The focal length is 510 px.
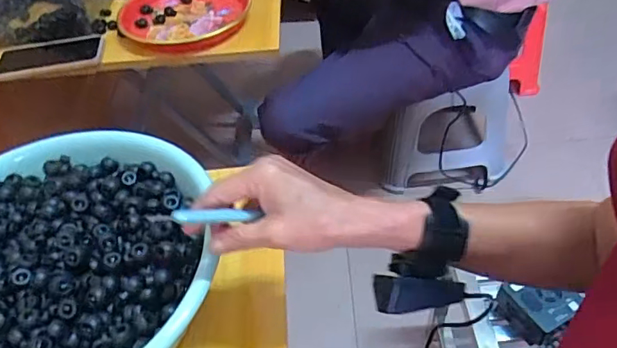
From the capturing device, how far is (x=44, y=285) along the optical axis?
0.408m

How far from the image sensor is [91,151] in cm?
52.9

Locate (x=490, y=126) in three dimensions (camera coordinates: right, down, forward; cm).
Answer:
(40.1, -10.4, 111.9)

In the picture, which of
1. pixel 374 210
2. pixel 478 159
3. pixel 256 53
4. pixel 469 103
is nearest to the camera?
pixel 374 210

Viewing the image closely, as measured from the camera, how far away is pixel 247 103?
131.8cm

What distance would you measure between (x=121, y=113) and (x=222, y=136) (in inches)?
14.67

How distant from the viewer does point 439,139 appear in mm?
1127

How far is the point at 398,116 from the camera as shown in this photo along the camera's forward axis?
1.059 meters

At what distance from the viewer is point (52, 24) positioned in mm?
812

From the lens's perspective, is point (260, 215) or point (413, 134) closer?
point (260, 215)

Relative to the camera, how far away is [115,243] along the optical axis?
1.450 feet

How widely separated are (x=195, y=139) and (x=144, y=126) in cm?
11.5

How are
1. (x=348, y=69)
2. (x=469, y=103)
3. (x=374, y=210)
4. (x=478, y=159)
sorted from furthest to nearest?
(x=478, y=159), (x=469, y=103), (x=348, y=69), (x=374, y=210)

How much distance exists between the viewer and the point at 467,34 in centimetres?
89.9

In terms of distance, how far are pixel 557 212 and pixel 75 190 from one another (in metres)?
0.431

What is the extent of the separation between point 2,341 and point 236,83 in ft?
3.293

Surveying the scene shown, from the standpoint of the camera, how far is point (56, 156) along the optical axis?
52.5cm

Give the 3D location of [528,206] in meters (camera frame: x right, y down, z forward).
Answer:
(0.168, 0.025, 0.389)

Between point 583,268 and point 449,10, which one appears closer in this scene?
point 583,268

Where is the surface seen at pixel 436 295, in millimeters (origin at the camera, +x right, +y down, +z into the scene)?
(98, 92, 389)

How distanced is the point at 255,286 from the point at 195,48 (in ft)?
1.448

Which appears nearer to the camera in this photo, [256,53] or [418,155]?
[256,53]

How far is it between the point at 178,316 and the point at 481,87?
32.56 inches
